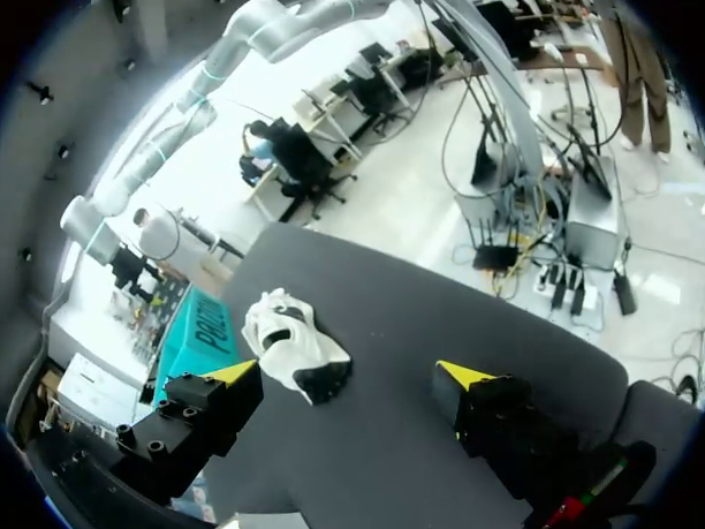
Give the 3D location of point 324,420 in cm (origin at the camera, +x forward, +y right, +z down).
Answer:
(29.1, -3.9, 21.9)

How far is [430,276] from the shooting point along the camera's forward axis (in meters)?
0.326

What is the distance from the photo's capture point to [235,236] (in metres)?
3.052

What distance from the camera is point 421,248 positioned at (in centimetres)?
145.4

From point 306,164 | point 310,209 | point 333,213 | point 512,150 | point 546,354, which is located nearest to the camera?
point 546,354

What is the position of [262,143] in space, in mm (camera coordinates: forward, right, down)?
(2061, -880, -1194)

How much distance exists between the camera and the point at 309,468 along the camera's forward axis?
0.247m

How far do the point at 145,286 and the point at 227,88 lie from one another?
282.2 centimetres

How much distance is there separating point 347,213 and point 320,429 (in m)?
2.208

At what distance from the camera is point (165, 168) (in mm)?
2265

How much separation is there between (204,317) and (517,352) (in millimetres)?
733

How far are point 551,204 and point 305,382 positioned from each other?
1028mm

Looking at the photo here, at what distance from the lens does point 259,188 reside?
2627mm

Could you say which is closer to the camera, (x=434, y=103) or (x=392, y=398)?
(x=392, y=398)

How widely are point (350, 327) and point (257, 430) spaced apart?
275mm

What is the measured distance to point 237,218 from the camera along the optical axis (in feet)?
9.864

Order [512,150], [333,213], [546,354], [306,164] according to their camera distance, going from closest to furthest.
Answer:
1. [546,354]
2. [512,150]
3. [306,164]
4. [333,213]

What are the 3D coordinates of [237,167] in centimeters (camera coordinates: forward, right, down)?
(281.6, -152.4, -130.7)

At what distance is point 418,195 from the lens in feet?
5.871

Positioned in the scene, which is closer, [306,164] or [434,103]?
[306,164]

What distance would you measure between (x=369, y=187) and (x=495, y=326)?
233.1 cm

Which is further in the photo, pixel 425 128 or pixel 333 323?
pixel 425 128

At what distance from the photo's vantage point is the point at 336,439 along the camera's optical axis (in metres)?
0.258
